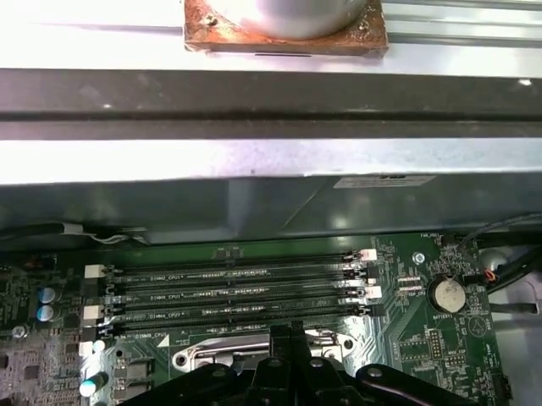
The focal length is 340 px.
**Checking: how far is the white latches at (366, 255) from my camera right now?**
0.190 m

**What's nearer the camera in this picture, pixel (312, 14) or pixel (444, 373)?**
pixel (444, 373)

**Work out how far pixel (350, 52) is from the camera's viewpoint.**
0.260 m

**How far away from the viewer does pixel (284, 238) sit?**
0.202 m

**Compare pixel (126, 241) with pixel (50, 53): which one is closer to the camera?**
pixel (126, 241)

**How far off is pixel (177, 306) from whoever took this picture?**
0.185 m

